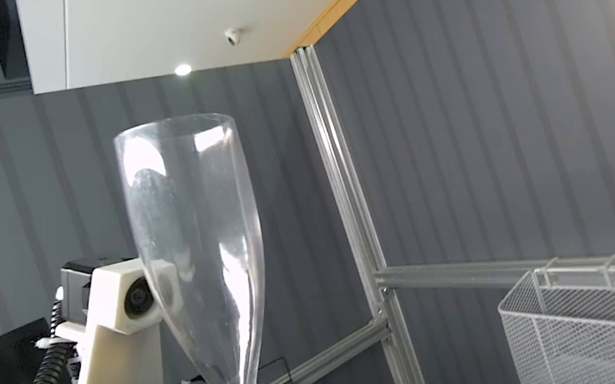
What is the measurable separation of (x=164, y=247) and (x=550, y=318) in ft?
1.360

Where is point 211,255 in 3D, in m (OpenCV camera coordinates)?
(-0.039, 0.026, 0.215)

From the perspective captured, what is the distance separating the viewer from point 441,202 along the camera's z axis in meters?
0.750

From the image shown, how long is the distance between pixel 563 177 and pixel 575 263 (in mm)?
109

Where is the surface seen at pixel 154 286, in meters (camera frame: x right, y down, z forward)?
(-0.065, 0.040, 0.226)

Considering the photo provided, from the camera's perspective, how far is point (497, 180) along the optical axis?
2.056 ft

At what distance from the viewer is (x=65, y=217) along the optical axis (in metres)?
0.785

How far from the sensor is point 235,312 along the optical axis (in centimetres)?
21.8

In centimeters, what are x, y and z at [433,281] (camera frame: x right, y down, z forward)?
(22.9, 15.1, 80.1)

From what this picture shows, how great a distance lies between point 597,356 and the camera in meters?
0.422

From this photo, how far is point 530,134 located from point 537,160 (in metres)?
0.033

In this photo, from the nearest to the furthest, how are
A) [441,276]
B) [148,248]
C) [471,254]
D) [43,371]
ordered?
[148,248] → [43,371] → [471,254] → [441,276]

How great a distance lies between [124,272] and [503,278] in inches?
21.94

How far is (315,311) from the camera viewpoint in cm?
92.0

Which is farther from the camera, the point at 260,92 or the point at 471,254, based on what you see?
the point at 260,92

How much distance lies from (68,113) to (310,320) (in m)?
0.524

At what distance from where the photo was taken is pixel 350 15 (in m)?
0.825

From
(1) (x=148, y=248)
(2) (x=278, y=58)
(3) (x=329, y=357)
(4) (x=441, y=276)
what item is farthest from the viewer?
(2) (x=278, y=58)

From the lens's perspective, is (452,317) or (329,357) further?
(329,357)

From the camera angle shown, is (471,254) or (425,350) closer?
(471,254)

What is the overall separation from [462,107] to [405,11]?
0.174 meters

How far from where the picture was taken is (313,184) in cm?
96.3

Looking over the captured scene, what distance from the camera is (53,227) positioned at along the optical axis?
0.778 metres
